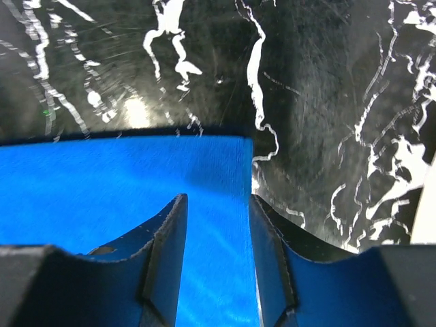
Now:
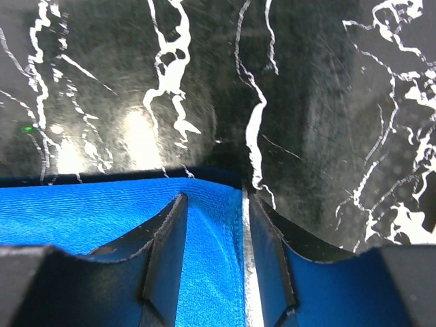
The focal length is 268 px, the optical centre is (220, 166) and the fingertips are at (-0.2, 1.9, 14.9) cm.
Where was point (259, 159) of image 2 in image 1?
[260, 98]
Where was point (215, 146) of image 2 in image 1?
[217, 86]
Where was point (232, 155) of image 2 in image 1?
[234, 95]
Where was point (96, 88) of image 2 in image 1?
[95, 33]
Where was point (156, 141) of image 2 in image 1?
[158, 85]
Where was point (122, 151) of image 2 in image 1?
[125, 98]
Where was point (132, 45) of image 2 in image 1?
out of view
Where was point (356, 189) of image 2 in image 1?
[357, 124]
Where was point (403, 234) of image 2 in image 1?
[404, 169]
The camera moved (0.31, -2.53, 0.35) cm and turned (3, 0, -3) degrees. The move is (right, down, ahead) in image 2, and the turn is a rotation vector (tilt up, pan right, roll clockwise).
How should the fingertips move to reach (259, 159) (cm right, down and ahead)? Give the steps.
Same point in image 1: (260, 98)
Lens distortion: small
With the camera's turn undone = (260, 98) rotated by (-3, 0, 3) degrees = (263, 115)
Parallax in y = 115 - 159 = -44 px
Pixels from centre = 115 - 166 = -51 px
Depth = (focal length · move down - pixels from centre · move ahead) / parallax = (268 · (-2.53) - (-51) · 0.35) / (-44) = (-678.04 - (-17.85)) / (-44) = -660.19 / (-44) = 15.0 cm
Right of the camera = (x - centre x) · depth / focal length = (259 - 220) · 15.0 / 268 = 2.2 cm
Down from the camera = (y - centre y) · depth / focal length = (159 - 166) · 15.0 / 268 = -0.4 cm
Offset = (right, down, depth) - fingertips = (2.2, -0.4, 15.0) - (-0.2, 1.9, 14.9) = (2.4, -2.3, 0.1) cm
Would the fingertips close on that exact spot? no
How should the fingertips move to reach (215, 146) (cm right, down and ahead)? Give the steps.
Same point in image 1: (217, 86)
Lens distortion: small
With the camera's turn undone = (217, 86) rotated by (-3, 0, 3) degrees = (221, 101)
Parallax in y = 101 - 146 = -45 px
Pixels from centre = 101 - 166 = -65 px
Depth = (focal length · move down - pixels from centre · move ahead) / parallax = (268 · (-2.53) - (-65) · 0.35) / (-45) = (-678.04 - (-22.75)) / (-45) = -655.29 / (-45) = 14.6 cm
Right of the camera = (x - centre x) · depth / focal length = (215 - 220) · 14.6 / 268 = -0.3 cm
Down from the camera = (y - centre y) · depth / focal length = (146 - 166) · 14.6 / 268 = -1.1 cm
Offset = (right, down, depth) - fingertips = (-0.3, -1.1, 14.6) - (-0.2, 1.9, 14.9) = (-0.1, -3.0, -0.3) cm
Would the fingertips close on that exact spot? no
